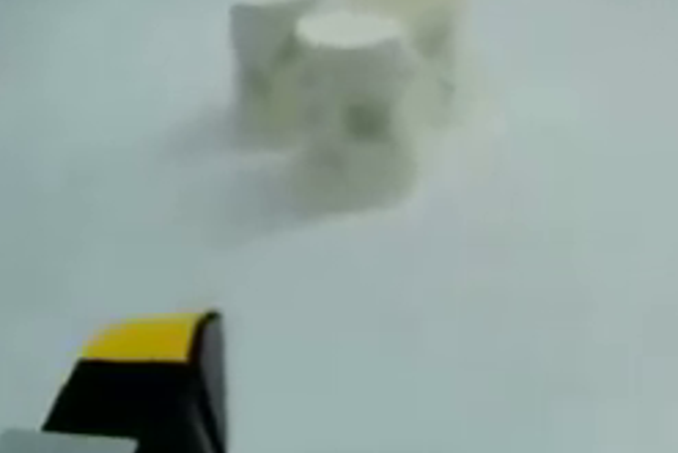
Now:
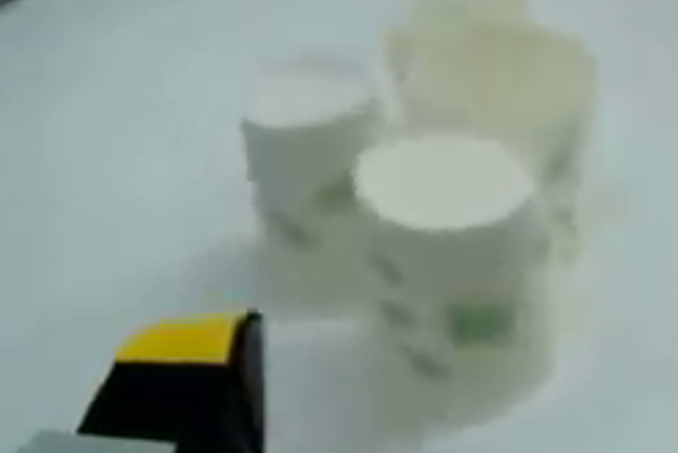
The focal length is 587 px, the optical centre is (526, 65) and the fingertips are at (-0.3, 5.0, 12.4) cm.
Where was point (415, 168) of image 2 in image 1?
[338, 26]
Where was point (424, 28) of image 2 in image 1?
out of view
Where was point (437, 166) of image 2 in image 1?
[352, 26]
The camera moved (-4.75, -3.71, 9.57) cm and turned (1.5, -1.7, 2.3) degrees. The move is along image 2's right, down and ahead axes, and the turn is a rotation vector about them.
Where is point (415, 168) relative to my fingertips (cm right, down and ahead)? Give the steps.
In image 1: (338, 26)
Lens distortion: small
Corrected for the turn = (338, 26) rotated by (-1.5, 1.7, -2.3) degrees = (356, 49)
Shift in y = 49 − 168 = -119 px
Pixels from centre = 49 − 65 = -16 px
Depth = (focal length × move down − pixels from centre × move ahead) / shift = (587 × (-3.71) − (-16) × 9.57) / (-119) = (-2177.77 − (-153.12)) / (-119) = -2024.65 / (-119) = 17.0 cm
Right of the camera = (x − centre x) × depth / focal length = (415 − 526) × 17.0 / 587 = -3.2 cm
Down from the camera = (y − centre y) × depth / focal length = (168 − 65) × 17.0 / 587 = 3.0 cm
From the fingertips = (right, down, depth) − fingertips = (-3.2, 3.0, 17.0) − (-0.3, 5.0, 12.4) = (-2.9, -2.0, 4.6) cm
If I closed now, would that point be between the fingertips? no
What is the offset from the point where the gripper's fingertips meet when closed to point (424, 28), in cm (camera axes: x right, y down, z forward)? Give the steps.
In image 1: out of view, so can't triangulate
Depth ≈ 27.8 cm
Right of the camera = (x − centre x) × depth / focal length = (424 − 526) × 27.8 / 587 = -4.8 cm
Down from the camera = (y − centre y) × depth / focal length = (28 − 65) × 27.8 / 587 = -1.8 cm
From the fingertips = (right, down, depth) − fingertips = (-4.8, -1.8, 27.8) − (-0.3, 5.0, 12.4) = (-4.5, -6.8, 15.4) cm
If I closed now, would that point be between the fingertips? no
